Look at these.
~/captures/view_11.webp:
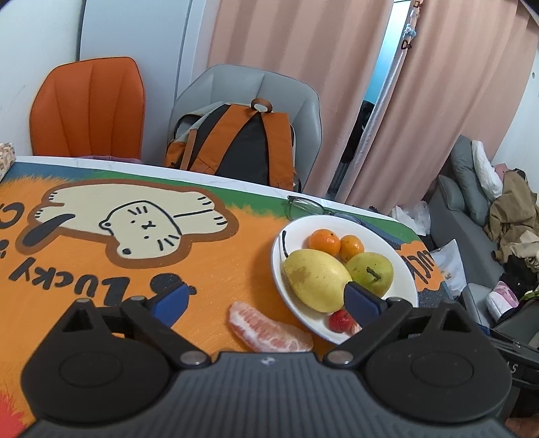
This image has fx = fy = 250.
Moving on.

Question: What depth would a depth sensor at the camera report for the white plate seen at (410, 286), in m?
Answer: The white plate seen at (410, 286) sits about 0.296 meters away.

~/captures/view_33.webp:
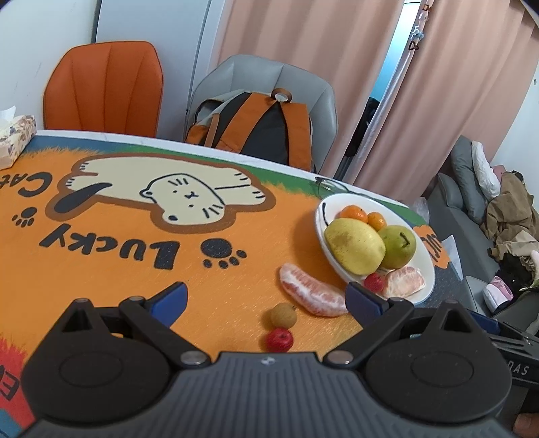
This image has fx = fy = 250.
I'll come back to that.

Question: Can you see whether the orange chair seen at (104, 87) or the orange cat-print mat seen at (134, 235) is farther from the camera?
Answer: the orange chair

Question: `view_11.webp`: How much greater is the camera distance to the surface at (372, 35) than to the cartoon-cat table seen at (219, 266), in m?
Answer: The gap is 0.731 meters.

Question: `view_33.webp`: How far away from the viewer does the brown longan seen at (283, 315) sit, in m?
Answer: 0.223 meters, roughly.

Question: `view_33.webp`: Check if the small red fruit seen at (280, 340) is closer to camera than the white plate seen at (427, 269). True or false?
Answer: True.

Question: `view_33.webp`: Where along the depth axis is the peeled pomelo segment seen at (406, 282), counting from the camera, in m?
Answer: Depth: 0.290 meters.

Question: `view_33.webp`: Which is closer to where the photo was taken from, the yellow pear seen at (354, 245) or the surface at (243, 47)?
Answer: The yellow pear seen at (354, 245) is nearer the lens.

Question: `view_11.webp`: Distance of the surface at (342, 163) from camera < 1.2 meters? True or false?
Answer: False.

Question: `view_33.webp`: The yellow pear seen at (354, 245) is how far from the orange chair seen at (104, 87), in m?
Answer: approx 0.989 meters

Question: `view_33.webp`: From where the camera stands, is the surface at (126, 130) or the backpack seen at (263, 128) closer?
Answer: That would be the backpack seen at (263, 128).

